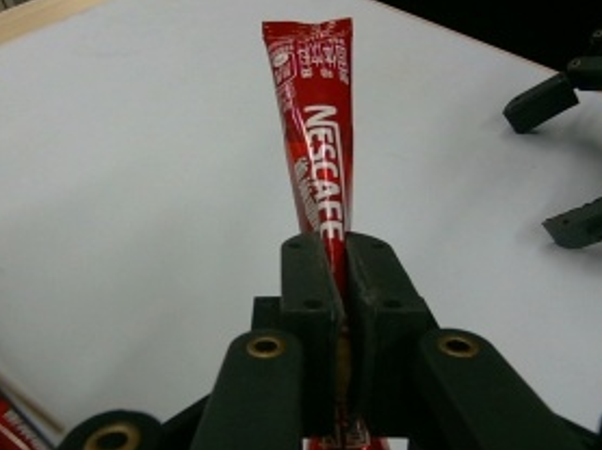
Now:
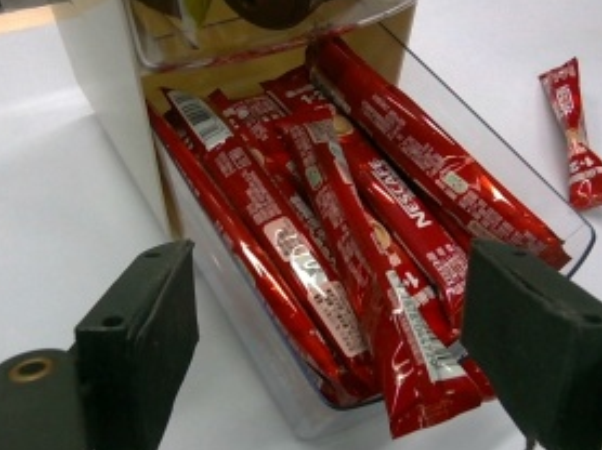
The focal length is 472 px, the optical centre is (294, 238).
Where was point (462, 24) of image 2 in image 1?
[212, 94]
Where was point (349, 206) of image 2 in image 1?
out of view
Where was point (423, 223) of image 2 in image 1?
out of view
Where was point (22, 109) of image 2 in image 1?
out of view
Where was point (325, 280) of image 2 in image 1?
out of view
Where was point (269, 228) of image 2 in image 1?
out of view
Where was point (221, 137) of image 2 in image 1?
out of view
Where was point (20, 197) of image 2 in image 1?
out of view
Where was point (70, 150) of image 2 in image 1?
out of view
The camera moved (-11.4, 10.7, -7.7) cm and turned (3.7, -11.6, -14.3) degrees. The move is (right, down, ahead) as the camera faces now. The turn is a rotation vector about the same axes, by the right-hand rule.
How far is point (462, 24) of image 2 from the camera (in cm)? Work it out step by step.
Same point in image 1: (212, 94)
Lens distortion: small
With the camera's turn undone = (212, 94) rotated by (-3.7, 11.6, 14.3) degrees = (341, 124)
Disparity in x = 341 - 462 = -121 px
Pixels from centre = 341 - 294 = 47 px
Depth = (focal length * move right - pixels from centre * move ahead) / disparity = (472 * (-11.4) - 47 * (-7.7)) / (-121) = (-5380.8 - (-361.9)) / (-121) = -5018.9 / (-121) = 41.5 cm
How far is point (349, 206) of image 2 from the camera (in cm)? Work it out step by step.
Same point in image 1: out of view, so can't triangulate
Estimated depth: about 16.0 cm
